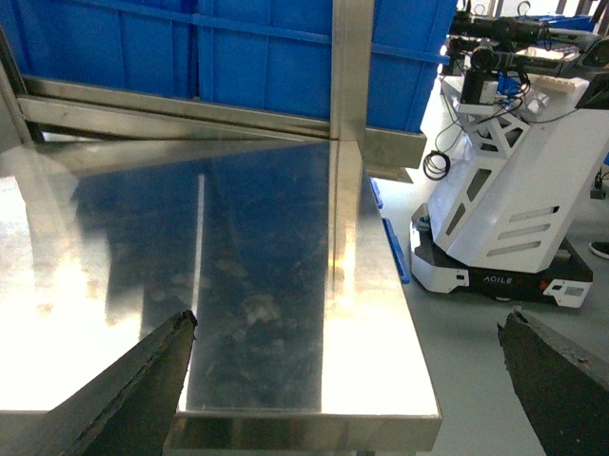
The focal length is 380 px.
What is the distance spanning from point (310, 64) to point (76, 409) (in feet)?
2.449

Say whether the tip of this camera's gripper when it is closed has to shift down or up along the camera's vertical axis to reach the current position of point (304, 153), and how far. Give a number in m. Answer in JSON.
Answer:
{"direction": "up", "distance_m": 0.168}

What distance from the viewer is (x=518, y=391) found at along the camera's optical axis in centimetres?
9.4

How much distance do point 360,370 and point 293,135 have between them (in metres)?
0.571

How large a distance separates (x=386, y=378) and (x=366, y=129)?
23.59 inches

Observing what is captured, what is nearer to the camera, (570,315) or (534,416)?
(534,416)

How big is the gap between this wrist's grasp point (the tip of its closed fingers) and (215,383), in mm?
181

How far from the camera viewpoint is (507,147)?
1.303 m

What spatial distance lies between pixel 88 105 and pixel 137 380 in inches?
31.40

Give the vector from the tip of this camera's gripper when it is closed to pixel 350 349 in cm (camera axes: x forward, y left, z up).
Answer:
(17.4, -2.0, -5.8)

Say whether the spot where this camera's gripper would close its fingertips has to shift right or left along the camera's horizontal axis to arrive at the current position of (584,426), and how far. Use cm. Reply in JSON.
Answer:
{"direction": "right", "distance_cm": 4.3}

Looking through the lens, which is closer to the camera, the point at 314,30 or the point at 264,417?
the point at 264,417

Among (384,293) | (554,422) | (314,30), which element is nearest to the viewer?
(554,422)

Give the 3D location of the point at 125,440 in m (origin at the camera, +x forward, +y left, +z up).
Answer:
(0.074, 0.036, -0.040)

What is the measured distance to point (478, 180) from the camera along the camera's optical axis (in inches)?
55.82

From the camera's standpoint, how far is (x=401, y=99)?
2.478 ft

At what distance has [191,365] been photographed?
26.3cm

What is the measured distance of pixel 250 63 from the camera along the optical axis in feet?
2.373

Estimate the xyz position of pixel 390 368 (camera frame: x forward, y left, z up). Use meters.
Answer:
(0.261, -0.055, -0.090)

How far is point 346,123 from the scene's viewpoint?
69.9cm

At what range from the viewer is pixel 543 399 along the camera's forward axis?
0.084m

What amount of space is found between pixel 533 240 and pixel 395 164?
914 mm

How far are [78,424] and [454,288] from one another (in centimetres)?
166.3

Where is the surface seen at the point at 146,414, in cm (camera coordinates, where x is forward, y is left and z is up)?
(8.1, 3.5, -3.8)

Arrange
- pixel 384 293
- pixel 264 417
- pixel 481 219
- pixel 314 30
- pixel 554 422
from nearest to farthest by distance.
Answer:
pixel 554 422
pixel 264 417
pixel 384 293
pixel 314 30
pixel 481 219

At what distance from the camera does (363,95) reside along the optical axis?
0.670m

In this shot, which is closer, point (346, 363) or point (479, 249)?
point (346, 363)
